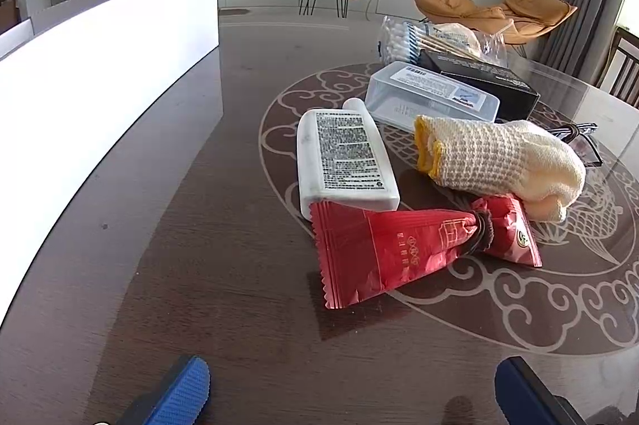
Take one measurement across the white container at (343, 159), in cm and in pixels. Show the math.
True size ≈ 4.9 cm
Opposite edges: (297, 163), (386, 152)
Apparent size = √((386 - 297)² + (163 - 152)²) = 90 px
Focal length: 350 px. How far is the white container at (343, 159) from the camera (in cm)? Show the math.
Depth = focal length · true size / apparent size = 350 · 4.9 / 90 = 19.1 cm
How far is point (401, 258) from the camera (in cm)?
12.8
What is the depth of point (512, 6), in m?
1.56
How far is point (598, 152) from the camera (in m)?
0.28
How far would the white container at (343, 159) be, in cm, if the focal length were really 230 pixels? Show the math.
Depth = focal length · true size / apparent size = 230 · 4.9 / 90 = 12.5 cm
